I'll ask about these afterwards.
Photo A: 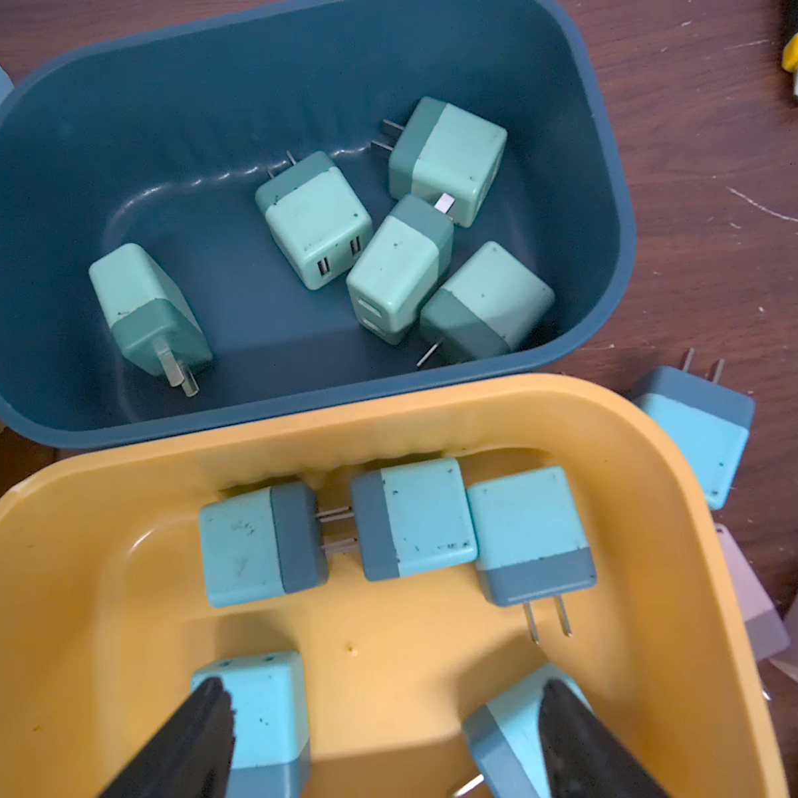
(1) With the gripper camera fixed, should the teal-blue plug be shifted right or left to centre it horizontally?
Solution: left
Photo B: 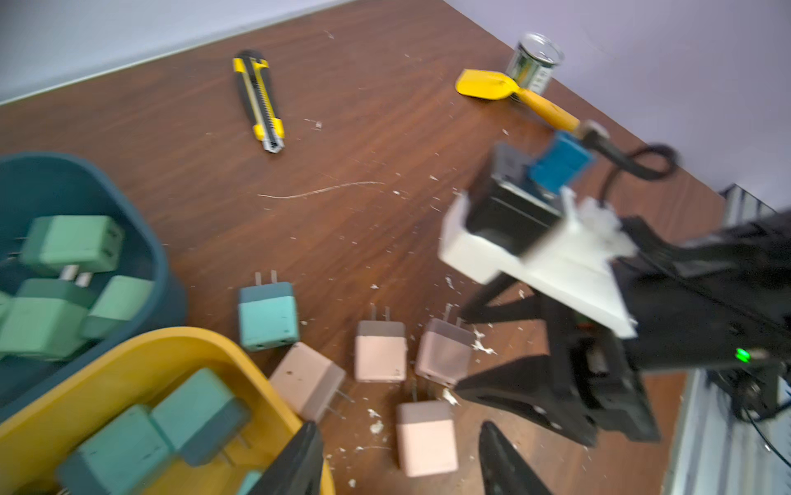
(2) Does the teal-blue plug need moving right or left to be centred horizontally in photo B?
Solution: right
